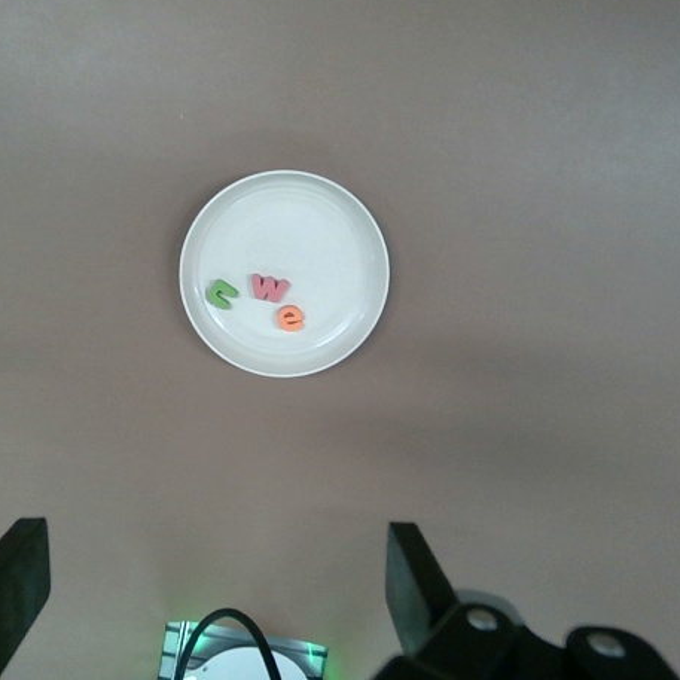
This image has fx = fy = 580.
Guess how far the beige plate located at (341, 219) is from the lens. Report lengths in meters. 0.539 m
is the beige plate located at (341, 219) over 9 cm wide yes
